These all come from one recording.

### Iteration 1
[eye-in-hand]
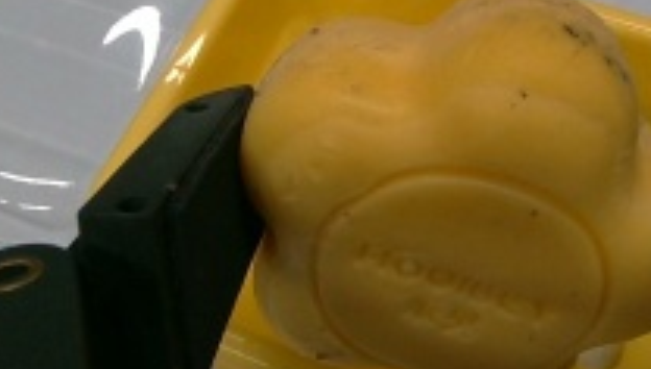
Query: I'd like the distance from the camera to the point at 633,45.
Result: ~5.2 inches
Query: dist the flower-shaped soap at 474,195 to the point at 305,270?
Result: ~0.9 inches
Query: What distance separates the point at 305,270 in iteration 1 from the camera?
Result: ~3.3 inches

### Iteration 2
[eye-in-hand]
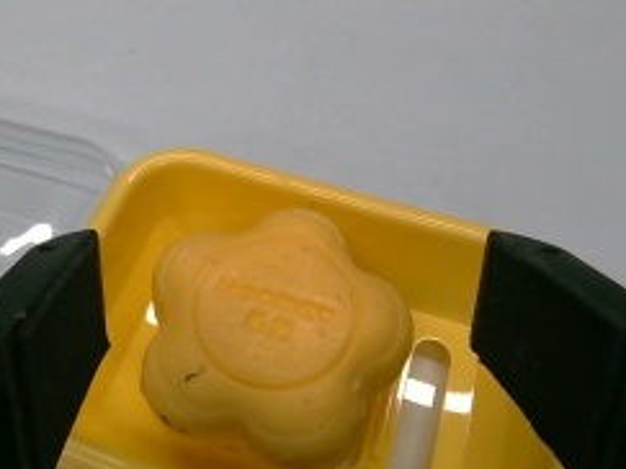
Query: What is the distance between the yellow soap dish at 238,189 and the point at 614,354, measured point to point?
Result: ~4.3 inches
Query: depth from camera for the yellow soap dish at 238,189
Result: ~6.4 inches
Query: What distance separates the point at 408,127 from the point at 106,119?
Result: ~4.6 inches
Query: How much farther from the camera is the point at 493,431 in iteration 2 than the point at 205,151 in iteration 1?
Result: 2.8 inches
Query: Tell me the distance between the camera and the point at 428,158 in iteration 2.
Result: ~8.5 inches

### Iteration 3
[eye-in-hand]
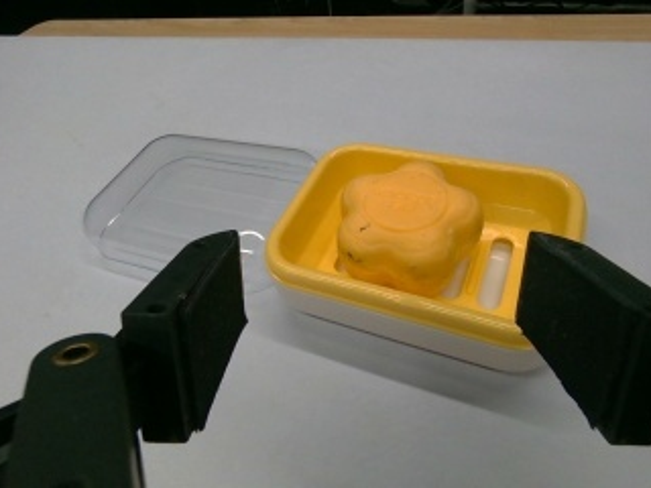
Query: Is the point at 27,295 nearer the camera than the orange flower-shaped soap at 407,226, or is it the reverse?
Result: the orange flower-shaped soap at 407,226
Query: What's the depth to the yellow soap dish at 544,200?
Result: ~8.0 inches
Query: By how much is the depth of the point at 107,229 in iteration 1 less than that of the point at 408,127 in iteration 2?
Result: 6.1 inches

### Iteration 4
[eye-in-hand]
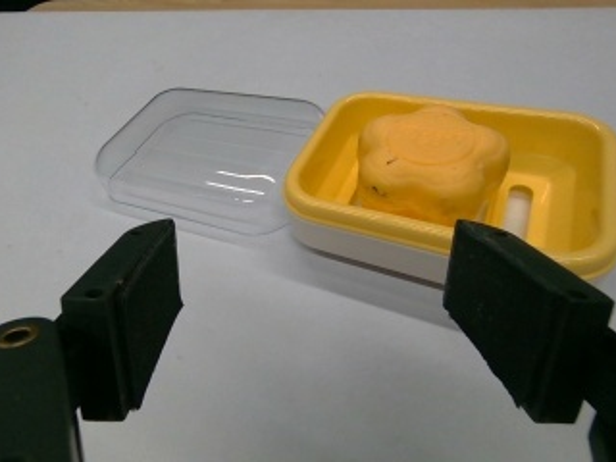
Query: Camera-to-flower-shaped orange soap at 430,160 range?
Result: ~6.8 inches
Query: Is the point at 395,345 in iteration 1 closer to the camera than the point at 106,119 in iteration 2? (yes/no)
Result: yes

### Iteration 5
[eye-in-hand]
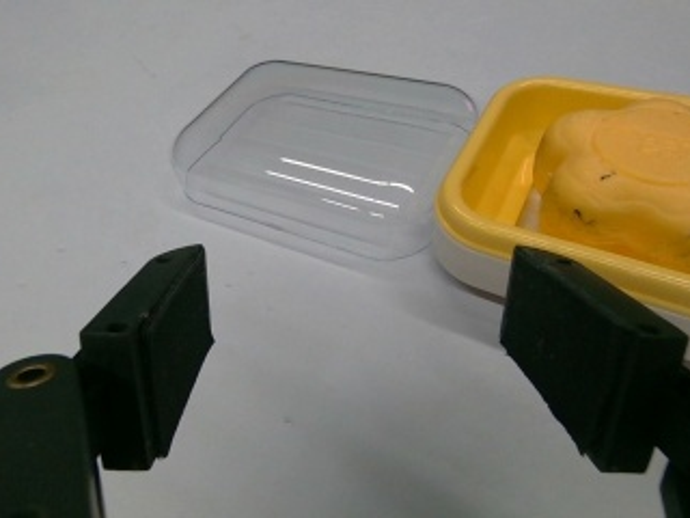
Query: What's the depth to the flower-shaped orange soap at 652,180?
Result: ~5.4 inches
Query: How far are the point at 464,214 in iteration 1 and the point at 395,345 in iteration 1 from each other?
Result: ~0.8 inches
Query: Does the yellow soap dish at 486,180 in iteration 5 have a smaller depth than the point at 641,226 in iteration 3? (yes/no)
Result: yes
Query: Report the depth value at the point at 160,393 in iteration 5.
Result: ~2.8 inches
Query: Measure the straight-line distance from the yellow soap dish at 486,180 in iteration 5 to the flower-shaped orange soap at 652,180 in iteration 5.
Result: ~2.2 inches
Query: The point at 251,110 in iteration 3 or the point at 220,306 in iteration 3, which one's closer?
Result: the point at 220,306 in iteration 3
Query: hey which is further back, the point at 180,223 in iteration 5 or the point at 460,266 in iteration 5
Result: the point at 180,223 in iteration 5
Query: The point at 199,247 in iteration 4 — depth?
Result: ~8.5 inches
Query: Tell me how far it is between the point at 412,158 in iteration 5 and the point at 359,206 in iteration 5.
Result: ~1.5 inches
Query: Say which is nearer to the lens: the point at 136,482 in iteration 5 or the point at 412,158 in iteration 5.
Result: the point at 136,482 in iteration 5
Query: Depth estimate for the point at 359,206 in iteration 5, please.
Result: ~8.2 inches
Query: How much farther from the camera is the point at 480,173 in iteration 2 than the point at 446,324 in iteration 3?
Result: 2.0 inches
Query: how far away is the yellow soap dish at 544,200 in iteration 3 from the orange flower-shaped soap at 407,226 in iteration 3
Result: ~2.9 inches
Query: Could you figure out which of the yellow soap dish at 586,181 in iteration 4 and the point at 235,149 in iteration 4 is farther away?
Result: the point at 235,149 in iteration 4
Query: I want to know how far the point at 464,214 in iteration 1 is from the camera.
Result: ~2.9 inches
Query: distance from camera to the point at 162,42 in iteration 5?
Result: ~13.3 inches
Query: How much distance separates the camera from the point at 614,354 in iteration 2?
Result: ~2.9 inches
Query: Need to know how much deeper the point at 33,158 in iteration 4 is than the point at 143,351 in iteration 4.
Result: ~8.5 inches
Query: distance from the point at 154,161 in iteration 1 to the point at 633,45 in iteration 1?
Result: ~4.0 inches
